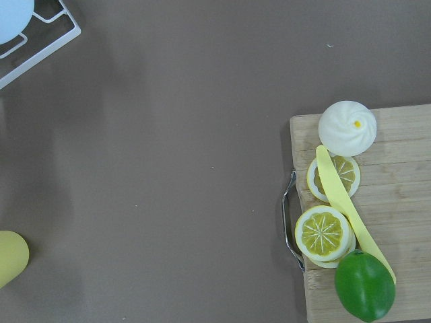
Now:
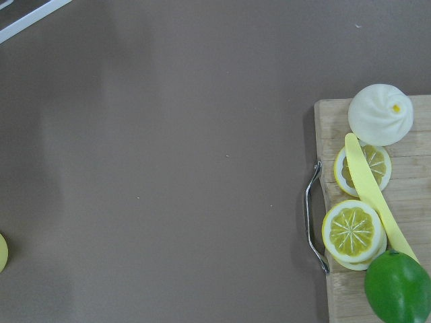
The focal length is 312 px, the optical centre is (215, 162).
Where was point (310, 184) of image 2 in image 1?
[286, 190]
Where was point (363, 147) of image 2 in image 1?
[333, 157]
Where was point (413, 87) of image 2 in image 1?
[385, 99]
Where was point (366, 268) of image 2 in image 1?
[336, 266]
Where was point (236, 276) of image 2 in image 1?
[223, 273]
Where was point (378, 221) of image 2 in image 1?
[346, 224]
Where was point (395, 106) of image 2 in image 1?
[356, 122]
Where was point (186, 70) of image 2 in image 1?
[175, 93]
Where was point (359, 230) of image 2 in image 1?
[329, 232]
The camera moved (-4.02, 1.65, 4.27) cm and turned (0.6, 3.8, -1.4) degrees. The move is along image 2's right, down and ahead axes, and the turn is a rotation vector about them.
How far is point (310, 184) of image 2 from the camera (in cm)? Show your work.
Match in image 1: (286, 190)
Lens distortion: small
Corrected for the turn = (286, 190) rotated by (-0.6, -3.8, 1.4) degrees = (264, 194)
Shift in x = 264 - 310 = -46 px
Pixels from centre = 264 - 215 = 49 px
Depth = (focal length * move right - pixels from centre * move ahead) / shift = (312 * (-4.02) - 49 * 4.27) / (-46) = (-1254.24 - 209.23) / (-46) = -1463.47 / (-46) = 31.8 cm
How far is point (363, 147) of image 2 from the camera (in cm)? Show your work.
Match in image 1: (333, 157)
Lens distortion: small
Corrected for the turn = (333, 157) rotated by (-0.6, -3.8, 1.4) degrees = (310, 163)
Shift in x = 310 - 363 = -53 px
Pixels from centre = 310 - 215 = 95 px
Depth = (focal length * move right - pixels from centre * move ahead) / shift = (312 * (-4.02) - 95 * 4.27) / (-53) = (-1254.24 - 405.65) / (-53) = -1659.89 / (-53) = 31.3 cm
